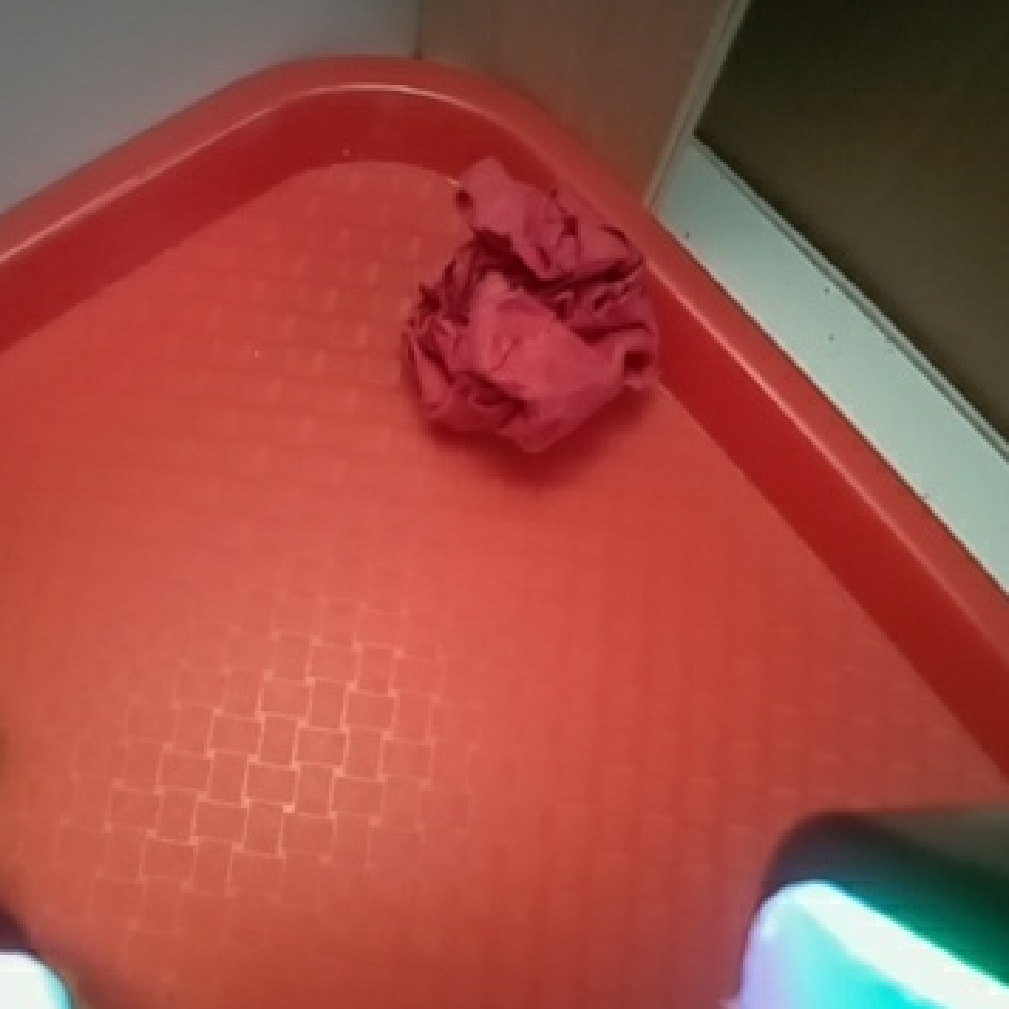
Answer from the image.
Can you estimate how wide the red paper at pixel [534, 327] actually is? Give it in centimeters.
4.8cm.

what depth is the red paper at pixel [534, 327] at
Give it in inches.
6.7in.

